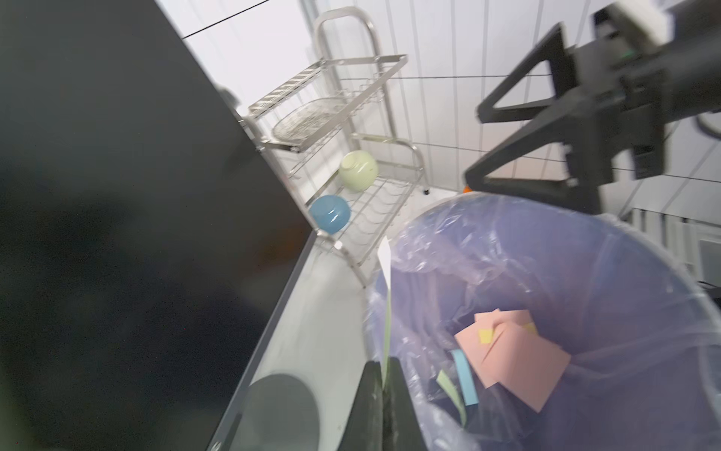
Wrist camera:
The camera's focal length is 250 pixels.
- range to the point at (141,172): 206 millimetres.
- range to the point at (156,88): 213 millimetres.
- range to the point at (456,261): 292 millimetres.
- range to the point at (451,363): 325 millimetres.
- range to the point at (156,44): 212 millimetres.
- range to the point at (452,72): 527 millimetres.
